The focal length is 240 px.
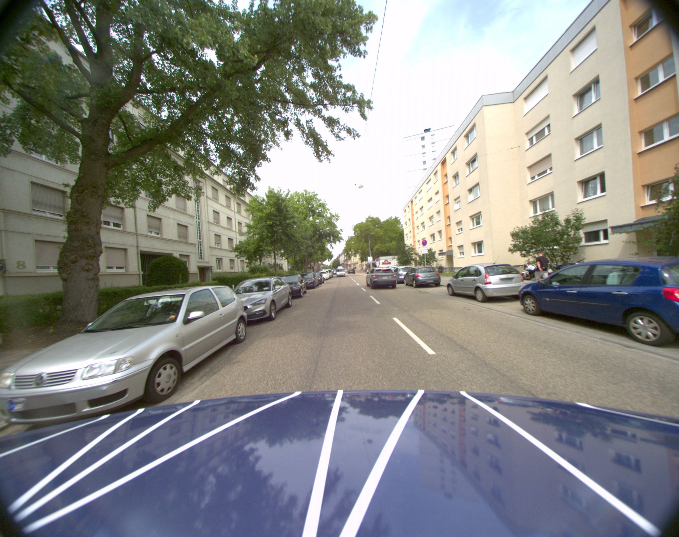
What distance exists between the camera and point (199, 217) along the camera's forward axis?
2667 cm

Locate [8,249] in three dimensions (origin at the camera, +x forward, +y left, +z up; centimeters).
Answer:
(1115, 1554, 102)

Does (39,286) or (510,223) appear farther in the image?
(510,223)

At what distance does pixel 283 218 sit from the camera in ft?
78.4

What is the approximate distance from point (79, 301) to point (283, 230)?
725 inches

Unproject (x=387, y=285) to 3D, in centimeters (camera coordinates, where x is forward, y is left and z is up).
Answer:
(1549, -302, -95)

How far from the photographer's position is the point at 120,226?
56.4ft

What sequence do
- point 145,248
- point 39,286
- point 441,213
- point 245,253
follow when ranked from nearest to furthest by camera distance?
point 39,286
point 145,248
point 245,253
point 441,213

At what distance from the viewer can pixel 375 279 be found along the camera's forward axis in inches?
621

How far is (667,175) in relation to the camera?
36.7 ft

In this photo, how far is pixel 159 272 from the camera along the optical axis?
1335 centimetres

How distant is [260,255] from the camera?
25647mm

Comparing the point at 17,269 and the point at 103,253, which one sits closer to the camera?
the point at 103,253

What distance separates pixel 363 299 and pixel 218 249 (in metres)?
24.8

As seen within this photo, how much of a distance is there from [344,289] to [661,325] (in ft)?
51.8

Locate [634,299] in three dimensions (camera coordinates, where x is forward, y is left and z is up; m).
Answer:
(4.24, -5.21, -0.49)

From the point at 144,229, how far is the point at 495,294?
78.6 feet

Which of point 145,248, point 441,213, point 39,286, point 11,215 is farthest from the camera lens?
point 441,213

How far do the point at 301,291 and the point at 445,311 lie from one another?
8.47 meters

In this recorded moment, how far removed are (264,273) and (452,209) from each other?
23.8 metres

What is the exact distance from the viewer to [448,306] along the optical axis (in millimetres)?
9484

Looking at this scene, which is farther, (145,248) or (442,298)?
(145,248)

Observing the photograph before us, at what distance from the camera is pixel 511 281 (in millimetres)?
8691
